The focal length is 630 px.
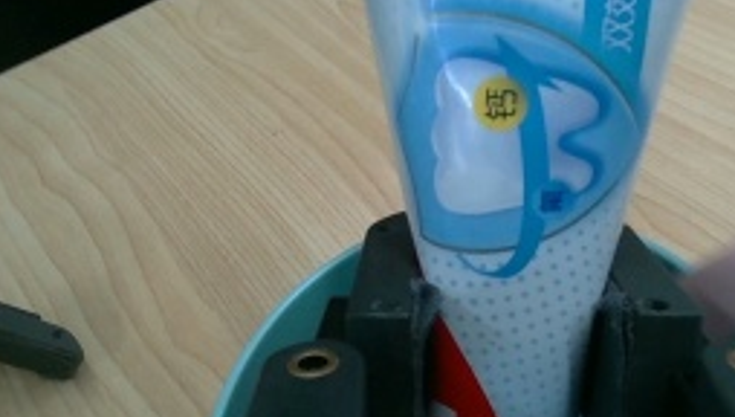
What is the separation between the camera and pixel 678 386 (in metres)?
0.068

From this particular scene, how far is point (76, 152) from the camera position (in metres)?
0.333

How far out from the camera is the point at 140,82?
364mm

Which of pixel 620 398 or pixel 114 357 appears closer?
pixel 620 398

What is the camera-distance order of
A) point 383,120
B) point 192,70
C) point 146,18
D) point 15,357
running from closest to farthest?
point 15,357, point 383,120, point 192,70, point 146,18

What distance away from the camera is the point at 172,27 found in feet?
1.310

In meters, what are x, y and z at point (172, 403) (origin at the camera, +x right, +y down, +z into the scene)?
(-0.066, 0.067, 0.220)

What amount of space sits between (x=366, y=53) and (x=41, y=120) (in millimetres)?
179

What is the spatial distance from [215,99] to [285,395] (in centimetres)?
29.2

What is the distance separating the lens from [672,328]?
6.7 cm

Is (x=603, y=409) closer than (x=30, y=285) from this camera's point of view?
Yes

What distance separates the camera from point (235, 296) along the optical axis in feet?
0.808

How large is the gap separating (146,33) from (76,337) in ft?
0.765

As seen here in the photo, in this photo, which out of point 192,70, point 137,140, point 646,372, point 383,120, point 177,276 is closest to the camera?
point 646,372

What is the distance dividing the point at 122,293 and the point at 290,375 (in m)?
0.212

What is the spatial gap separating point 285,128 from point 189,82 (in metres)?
0.078

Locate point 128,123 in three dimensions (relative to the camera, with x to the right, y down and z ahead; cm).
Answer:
(-12.2, -4.4, 34.1)

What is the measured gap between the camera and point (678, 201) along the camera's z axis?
0.227 m

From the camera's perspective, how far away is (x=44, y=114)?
0.363 m

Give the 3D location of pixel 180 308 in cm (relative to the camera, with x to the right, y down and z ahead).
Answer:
(-7.1, 3.9, 24.9)

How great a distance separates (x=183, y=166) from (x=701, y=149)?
230mm

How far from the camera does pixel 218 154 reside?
0.307 m

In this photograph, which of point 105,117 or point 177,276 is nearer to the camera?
point 177,276
